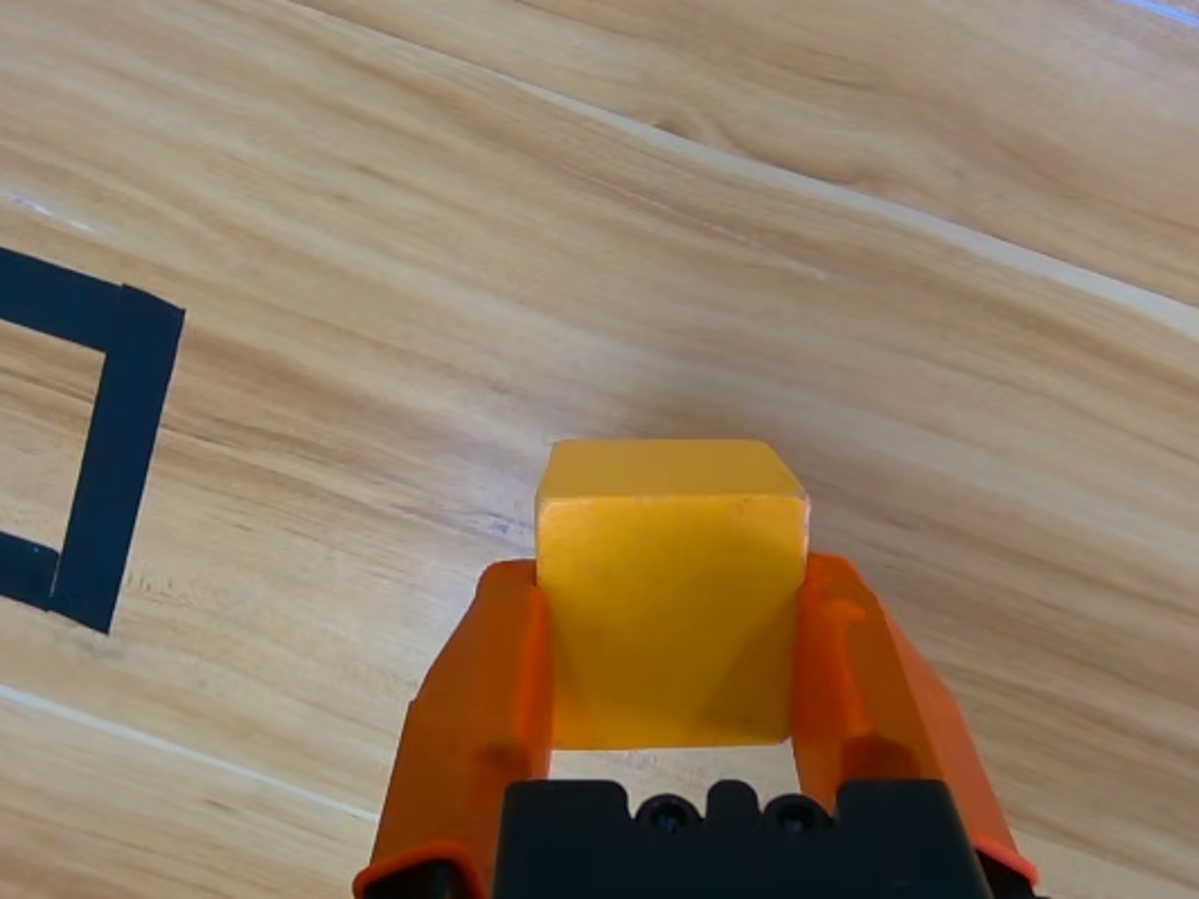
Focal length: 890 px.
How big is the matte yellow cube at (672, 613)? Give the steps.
Physical size ≈ 5.2 cm
Edges: (672, 440), (672, 744)
Apparent size = 744 − 440 = 304 px
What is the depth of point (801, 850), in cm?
7.7
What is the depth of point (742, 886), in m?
0.07
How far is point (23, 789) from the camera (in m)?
0.28
